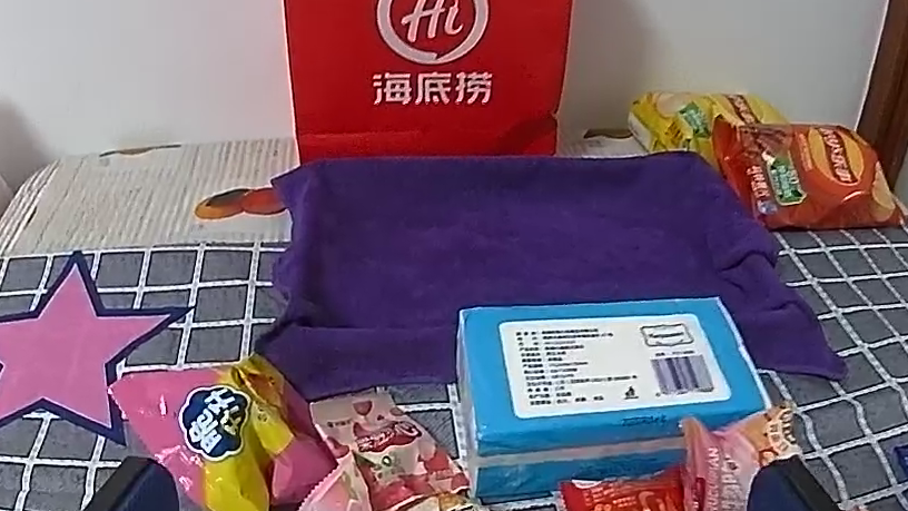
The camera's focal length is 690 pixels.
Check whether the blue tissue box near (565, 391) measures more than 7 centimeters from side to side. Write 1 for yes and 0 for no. 1
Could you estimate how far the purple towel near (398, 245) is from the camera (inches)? approx. 20.1 inches
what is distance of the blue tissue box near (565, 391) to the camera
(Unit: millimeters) approx. 332 millimeters
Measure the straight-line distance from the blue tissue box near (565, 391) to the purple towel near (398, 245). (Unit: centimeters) approx. 21.9 centimeters
